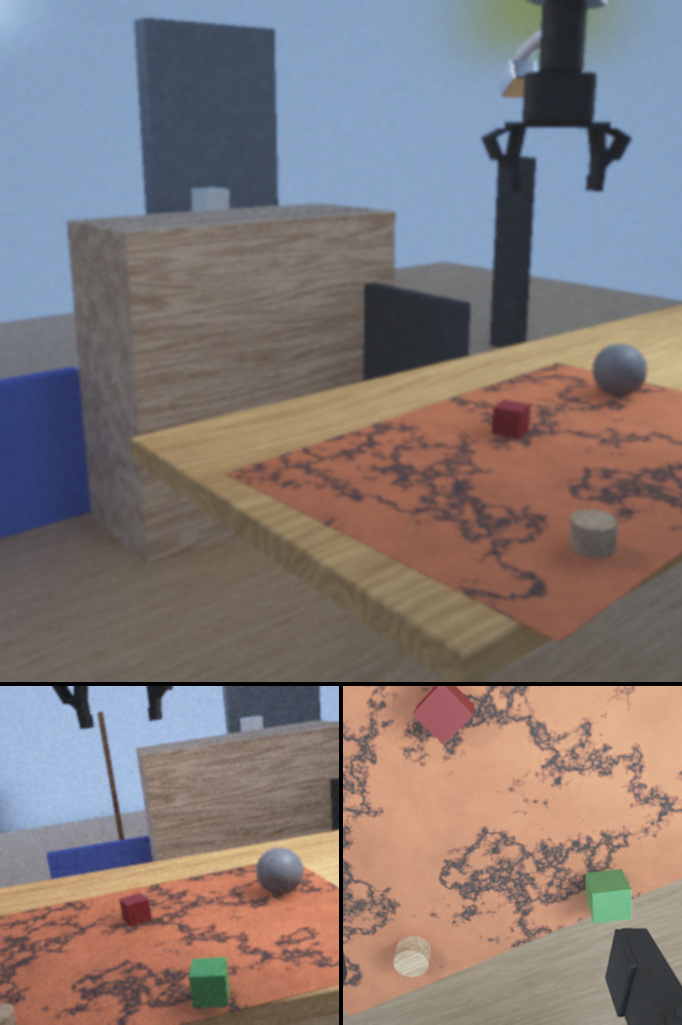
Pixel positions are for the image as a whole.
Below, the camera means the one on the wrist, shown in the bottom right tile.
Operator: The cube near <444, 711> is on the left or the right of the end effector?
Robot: left
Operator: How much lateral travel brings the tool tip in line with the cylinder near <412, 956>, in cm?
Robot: left: 6.7
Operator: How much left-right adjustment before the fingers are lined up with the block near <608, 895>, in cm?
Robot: right: 11.7
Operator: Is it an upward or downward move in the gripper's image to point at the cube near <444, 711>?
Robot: up
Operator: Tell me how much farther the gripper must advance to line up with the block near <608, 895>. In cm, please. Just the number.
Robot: 23.2
